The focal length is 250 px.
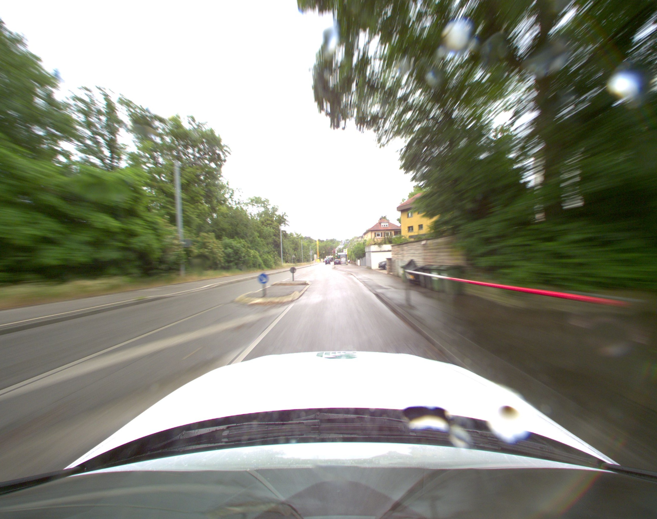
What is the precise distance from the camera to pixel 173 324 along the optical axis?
5911mm

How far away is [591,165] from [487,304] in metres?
3.71

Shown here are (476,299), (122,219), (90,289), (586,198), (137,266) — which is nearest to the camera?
(586,198)

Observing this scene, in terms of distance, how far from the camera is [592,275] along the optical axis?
521cm

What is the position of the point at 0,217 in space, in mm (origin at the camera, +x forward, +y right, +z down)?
(8860, -11987, -1454)

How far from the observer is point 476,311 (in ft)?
19.7

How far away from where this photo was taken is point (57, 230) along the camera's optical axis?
1079 centimetres

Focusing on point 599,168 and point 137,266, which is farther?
point 137,266

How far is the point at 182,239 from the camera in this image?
18396 mm

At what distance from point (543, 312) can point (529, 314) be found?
40 centimetres

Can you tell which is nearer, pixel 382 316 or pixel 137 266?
pixel 382 316

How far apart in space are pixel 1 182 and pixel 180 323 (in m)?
10.7

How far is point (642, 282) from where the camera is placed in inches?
193

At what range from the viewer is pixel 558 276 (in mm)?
5634

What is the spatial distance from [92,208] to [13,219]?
295 cm

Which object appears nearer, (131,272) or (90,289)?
(90,289)

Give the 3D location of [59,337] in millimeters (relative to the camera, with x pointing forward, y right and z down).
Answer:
(5037, -5611, 1615)

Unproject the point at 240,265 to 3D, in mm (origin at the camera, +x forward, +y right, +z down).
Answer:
(29143, -10948, 866)

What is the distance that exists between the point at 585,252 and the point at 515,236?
1.34 m

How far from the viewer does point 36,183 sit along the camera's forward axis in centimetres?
1059

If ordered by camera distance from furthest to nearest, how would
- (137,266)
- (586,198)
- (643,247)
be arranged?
(137,266), (586,198), (643,247)

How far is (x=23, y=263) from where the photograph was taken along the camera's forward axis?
9560 mm

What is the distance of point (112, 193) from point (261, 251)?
29295 millimetres
